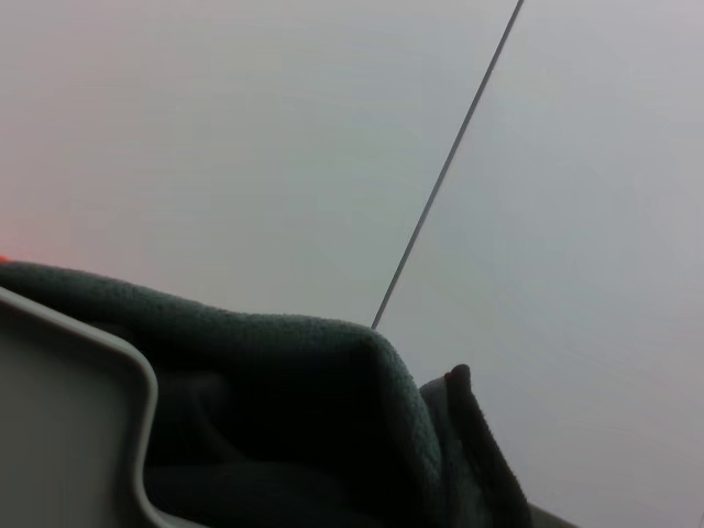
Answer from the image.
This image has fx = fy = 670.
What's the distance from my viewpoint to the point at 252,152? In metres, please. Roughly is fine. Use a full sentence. The scene depth at the point at 252,152 is 0.39 m.
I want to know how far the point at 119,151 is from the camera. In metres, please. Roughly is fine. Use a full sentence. The distance between the camera and the point at 119,151 comes out to 0.36 m.
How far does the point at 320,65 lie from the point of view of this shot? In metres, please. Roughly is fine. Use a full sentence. The distance between the lens and the point at 320,65 is 0.41 m.
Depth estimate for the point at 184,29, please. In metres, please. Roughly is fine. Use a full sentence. From the lens, the point at 184,29 is about 0.38 m away.
